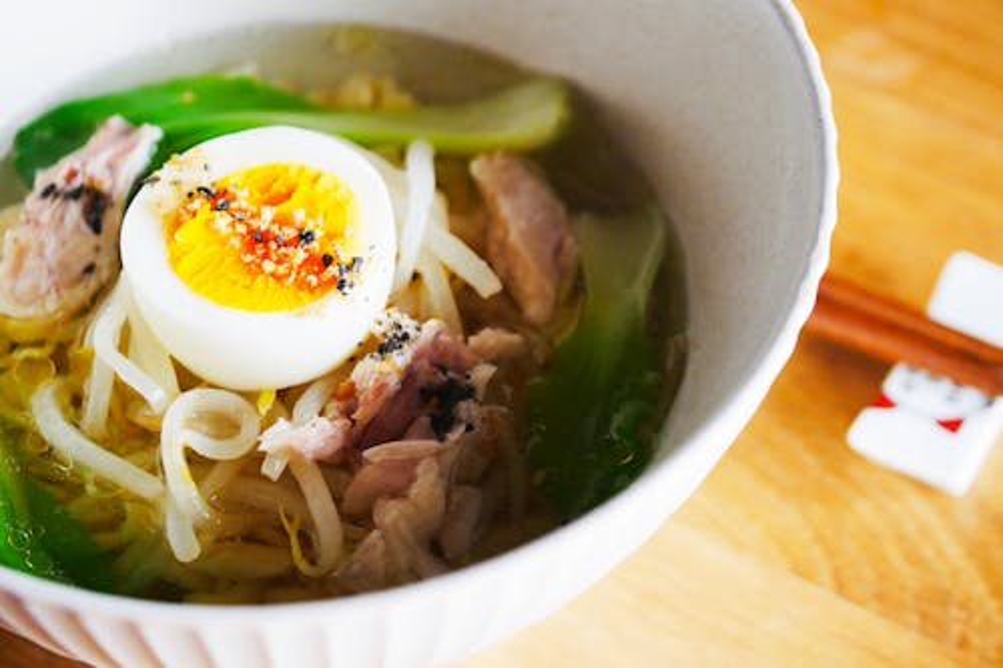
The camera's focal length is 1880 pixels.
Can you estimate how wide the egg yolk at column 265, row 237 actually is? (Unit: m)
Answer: 0.031m
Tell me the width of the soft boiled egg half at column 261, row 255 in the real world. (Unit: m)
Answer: 0.043m
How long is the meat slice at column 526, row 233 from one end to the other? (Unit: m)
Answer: 0.031m
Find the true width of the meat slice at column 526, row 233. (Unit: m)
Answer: 0.015m
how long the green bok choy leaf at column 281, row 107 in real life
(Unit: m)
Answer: 0.105m
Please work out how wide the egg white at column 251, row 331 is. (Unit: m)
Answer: 0.043m
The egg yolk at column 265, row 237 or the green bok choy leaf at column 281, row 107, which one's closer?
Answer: The egg yolk
